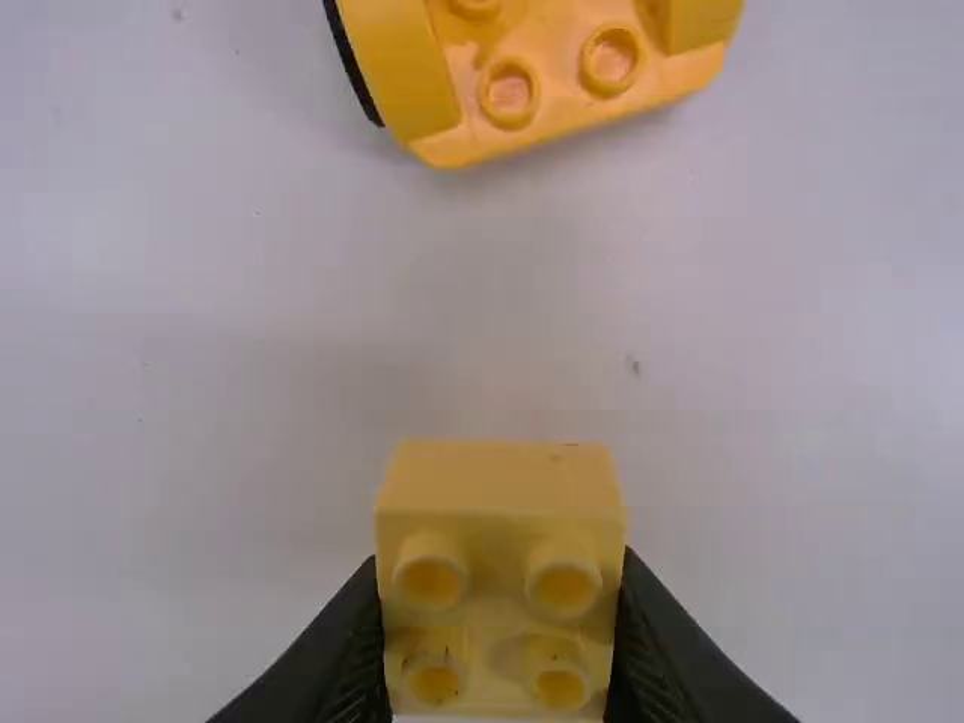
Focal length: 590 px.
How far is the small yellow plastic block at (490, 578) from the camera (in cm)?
7.8
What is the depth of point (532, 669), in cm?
7.9
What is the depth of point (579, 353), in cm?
12.3
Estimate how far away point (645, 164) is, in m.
0.114
